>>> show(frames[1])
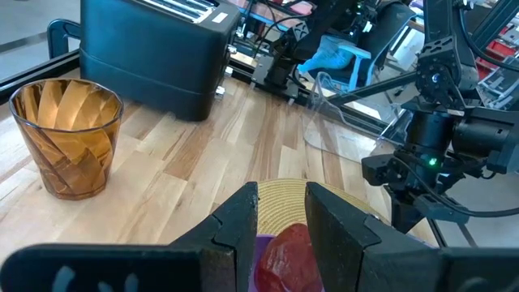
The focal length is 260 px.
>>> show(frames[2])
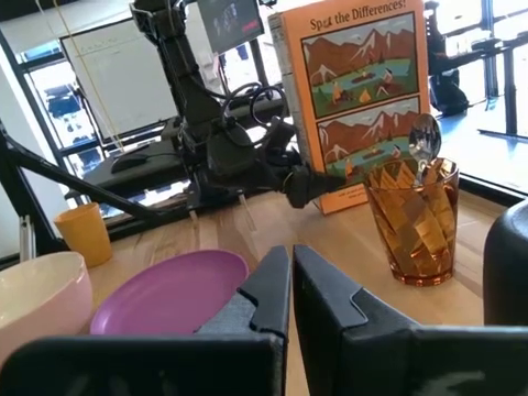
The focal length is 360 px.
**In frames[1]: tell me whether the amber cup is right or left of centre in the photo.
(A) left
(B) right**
(A)

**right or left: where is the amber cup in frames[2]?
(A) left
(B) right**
(B)

